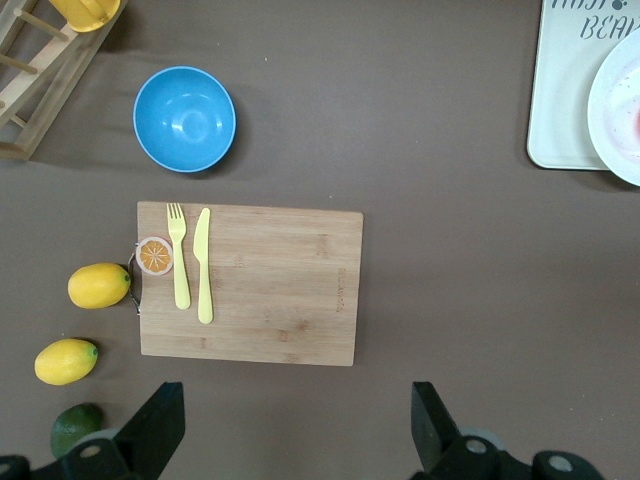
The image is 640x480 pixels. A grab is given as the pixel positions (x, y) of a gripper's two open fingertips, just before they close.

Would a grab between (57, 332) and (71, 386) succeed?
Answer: Yes

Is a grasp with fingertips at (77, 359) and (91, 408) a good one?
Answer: No

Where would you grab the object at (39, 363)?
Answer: [[52, 336], [88, 380]]

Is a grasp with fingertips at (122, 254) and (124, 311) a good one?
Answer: No

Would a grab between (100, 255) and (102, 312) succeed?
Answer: Yes

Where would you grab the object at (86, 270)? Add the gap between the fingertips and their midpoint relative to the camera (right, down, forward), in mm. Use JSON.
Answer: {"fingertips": [[88, 257], [116, 310]], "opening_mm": 85, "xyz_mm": [-320, 58, 560]}

